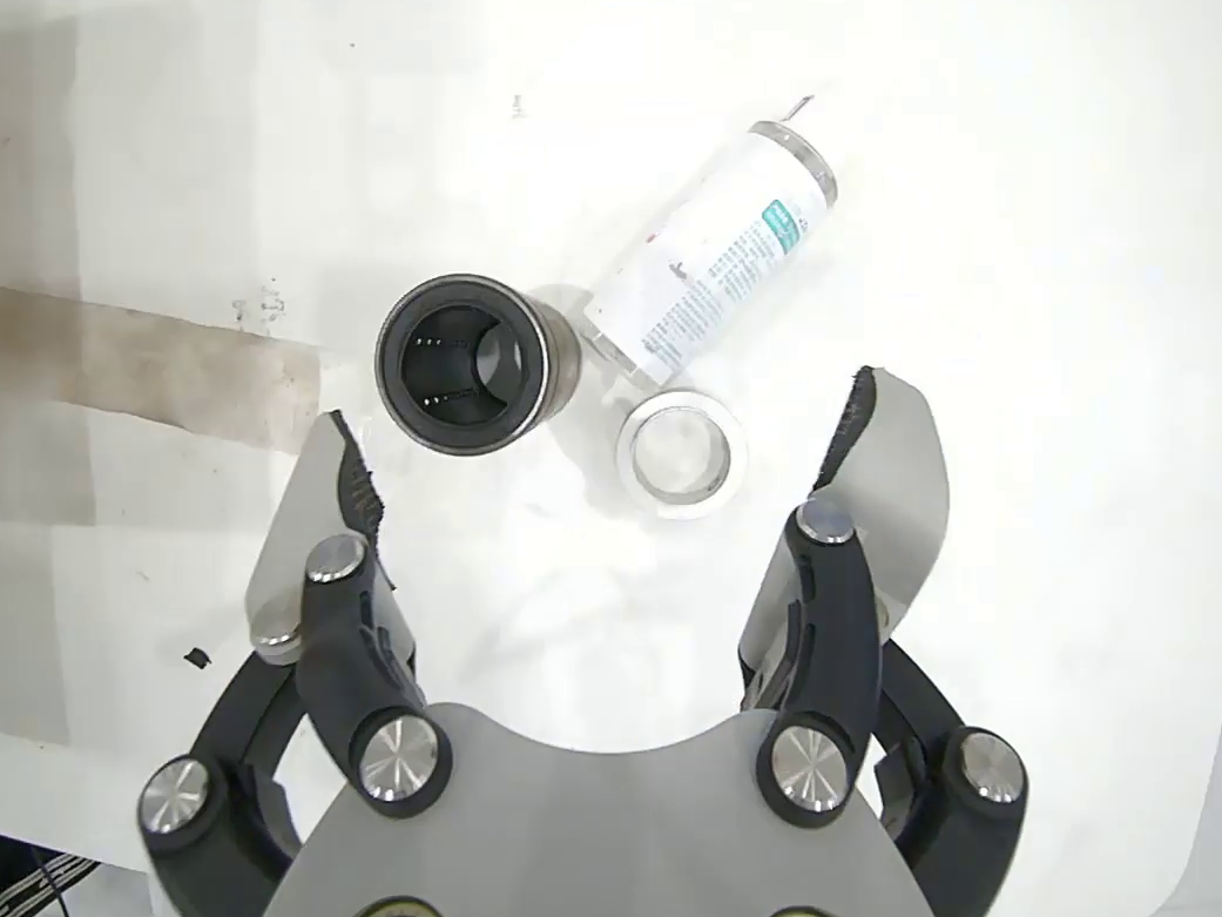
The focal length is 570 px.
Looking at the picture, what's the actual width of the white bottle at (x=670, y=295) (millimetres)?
around 37 mm
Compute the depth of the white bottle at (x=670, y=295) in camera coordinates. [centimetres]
around 18 cm
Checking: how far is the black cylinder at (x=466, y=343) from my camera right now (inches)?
around 8 in
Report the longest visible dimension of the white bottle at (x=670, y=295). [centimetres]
around 12 cm
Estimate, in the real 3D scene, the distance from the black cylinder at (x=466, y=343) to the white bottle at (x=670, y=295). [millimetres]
around 72 mm
